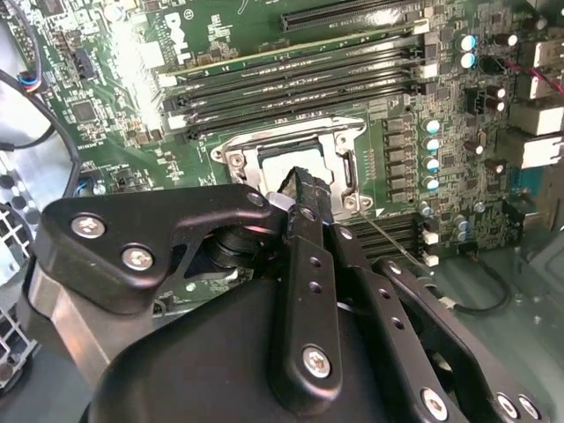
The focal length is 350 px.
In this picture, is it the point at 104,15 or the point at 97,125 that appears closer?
the point at 104,15

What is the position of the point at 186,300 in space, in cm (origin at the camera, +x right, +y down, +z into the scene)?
(-7.8, 7.6, 29.0)

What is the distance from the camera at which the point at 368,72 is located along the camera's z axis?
8.22 inches

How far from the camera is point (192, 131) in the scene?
21.1cm

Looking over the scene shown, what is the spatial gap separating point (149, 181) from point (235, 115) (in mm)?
77

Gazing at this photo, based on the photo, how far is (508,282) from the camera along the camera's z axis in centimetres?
23.9

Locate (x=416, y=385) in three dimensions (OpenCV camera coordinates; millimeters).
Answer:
(26, 34, 66)

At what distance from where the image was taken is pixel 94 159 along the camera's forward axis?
232 mm

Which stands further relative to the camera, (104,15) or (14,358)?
(14,358)

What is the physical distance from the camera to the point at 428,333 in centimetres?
10.1

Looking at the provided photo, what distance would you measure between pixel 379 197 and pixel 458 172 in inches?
2.24

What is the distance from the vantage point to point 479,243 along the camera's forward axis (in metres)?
0.270

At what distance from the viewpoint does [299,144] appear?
228 millimetres

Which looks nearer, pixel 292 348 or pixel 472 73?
pixel 292 348

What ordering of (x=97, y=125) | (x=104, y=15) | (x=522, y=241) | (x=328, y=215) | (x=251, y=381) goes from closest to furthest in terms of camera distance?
1. (x=251, y=381)
2. (x=328, y=215)
3. (x=104, y=15)
4. (x=97, y=125)
5. (x=522, y=241)

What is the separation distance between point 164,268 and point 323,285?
37 mm

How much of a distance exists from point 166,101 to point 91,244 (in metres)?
0.152

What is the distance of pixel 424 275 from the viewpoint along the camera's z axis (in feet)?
0.875

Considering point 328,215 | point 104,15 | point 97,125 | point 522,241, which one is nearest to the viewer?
point 328,215

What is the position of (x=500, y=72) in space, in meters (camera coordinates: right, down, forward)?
(0.126, -0.078, 0.197)

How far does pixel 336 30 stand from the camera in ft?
0.649

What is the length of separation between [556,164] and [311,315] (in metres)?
0.223

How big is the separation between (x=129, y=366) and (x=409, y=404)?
4.9 centimetres
